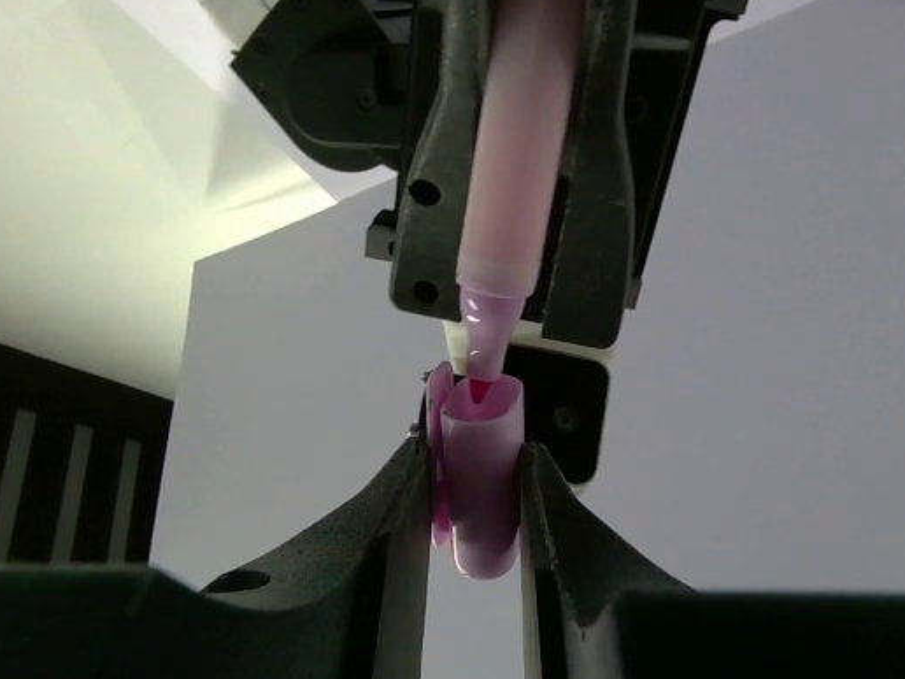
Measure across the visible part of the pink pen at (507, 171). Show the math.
True size ≈ 1.4 cm
Opposite edges: (473, 166), (555, 179)
Size in pixels = √((555 - 473)² + (179 - 166)²) = 83 px
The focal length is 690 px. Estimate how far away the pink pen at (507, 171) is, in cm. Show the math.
Depth = focal length × true size / size in pixels = 690 × 1.4 / 83 = 11.6 cm
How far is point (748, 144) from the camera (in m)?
0.806
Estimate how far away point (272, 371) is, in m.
0.918
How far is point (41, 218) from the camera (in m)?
1.005
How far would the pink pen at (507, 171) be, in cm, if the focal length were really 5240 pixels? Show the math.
Depth = focal length × true size / size in pixels = 5240 × 1.4 / 83 = 88.4 cm
